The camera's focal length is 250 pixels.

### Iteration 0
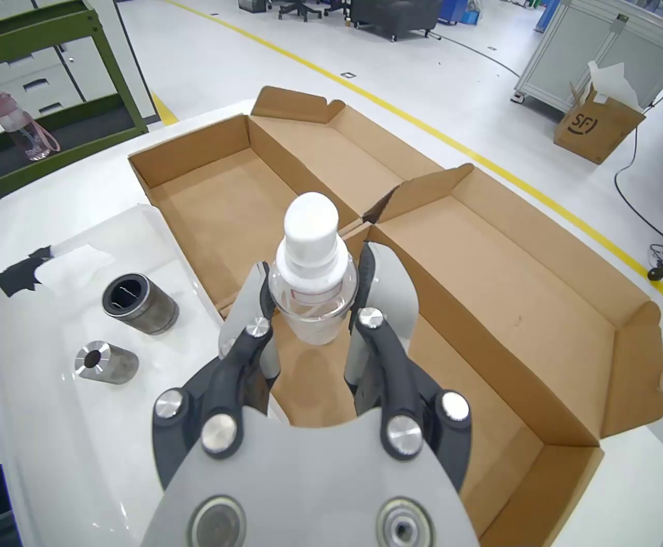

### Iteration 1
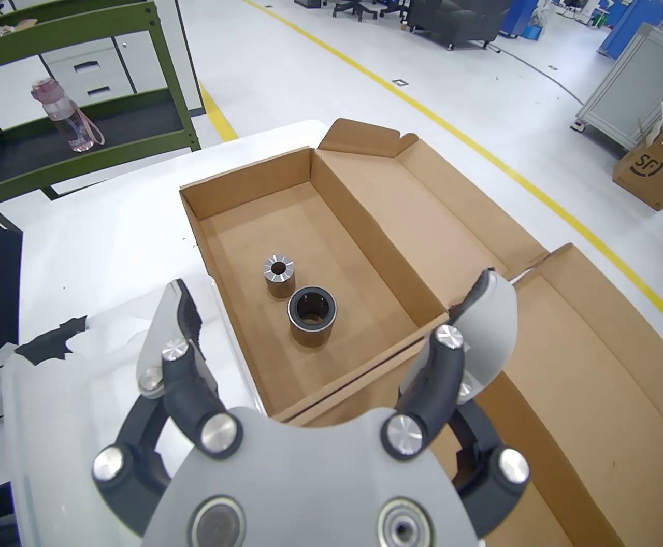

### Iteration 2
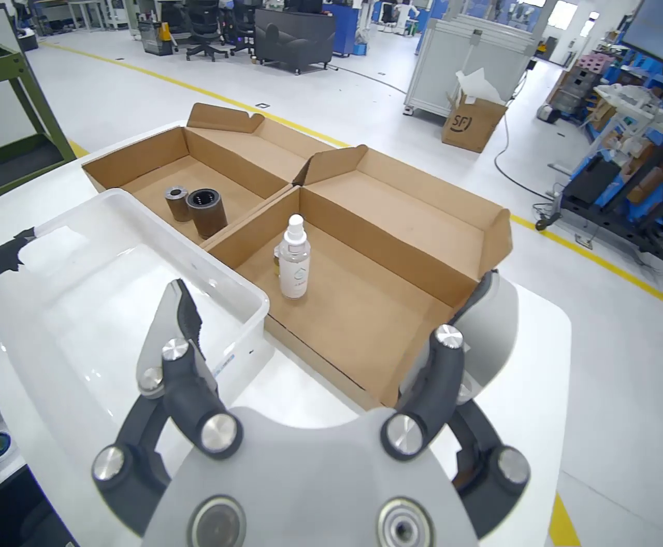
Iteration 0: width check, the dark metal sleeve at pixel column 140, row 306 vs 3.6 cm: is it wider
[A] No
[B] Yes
B

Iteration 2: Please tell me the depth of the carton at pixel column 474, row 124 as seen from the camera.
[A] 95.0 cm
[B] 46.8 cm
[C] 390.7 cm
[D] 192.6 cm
D

